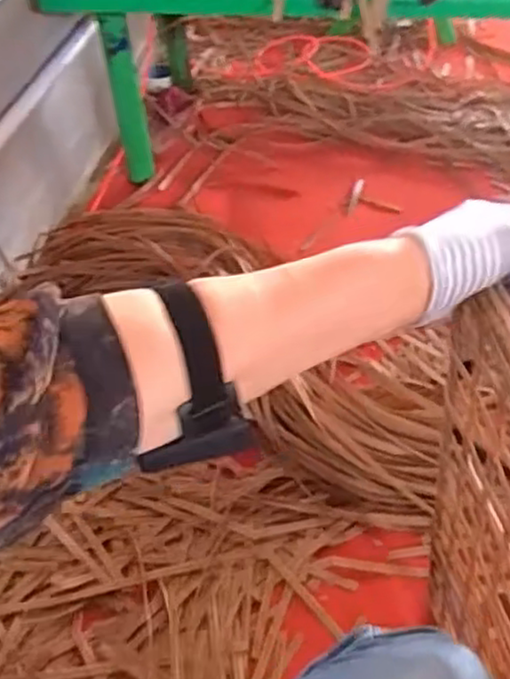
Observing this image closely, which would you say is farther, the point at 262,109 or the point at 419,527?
the point at 262,109

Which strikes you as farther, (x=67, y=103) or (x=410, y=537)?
(x=67, y=103)

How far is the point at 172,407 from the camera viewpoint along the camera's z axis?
36.6 cm

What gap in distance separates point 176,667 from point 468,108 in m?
1.585

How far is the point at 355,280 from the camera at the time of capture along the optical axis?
0.390 m

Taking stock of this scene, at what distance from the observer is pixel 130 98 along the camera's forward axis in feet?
5.327

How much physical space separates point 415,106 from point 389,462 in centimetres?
118.3

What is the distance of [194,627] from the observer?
0.971 meters

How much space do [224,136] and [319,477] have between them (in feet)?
3.685

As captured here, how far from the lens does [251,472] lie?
111.2 centimetres

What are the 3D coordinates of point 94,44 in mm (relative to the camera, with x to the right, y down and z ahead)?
(-376, -690, 1585)

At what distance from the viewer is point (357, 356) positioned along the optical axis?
1264 millimetres

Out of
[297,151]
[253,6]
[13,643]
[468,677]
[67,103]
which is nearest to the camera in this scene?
[468,677]

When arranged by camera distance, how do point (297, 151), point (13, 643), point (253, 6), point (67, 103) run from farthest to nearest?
point (297, 151) → point (67, 103) → point (253, 6) → point (13, 643)

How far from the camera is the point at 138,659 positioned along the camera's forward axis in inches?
37.14

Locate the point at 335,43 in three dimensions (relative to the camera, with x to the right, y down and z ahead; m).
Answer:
(0.268, -0.988, 2.231)

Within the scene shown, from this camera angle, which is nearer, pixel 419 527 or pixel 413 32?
pixel 419 527

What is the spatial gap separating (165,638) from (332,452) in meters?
0.347

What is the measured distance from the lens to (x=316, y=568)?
1020mm

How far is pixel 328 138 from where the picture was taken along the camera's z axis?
1838 millimetres

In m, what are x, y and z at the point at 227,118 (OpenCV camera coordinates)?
(-0.085, -0.671, 2.065)

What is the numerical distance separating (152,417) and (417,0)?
1.130m

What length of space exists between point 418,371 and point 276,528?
0.385m
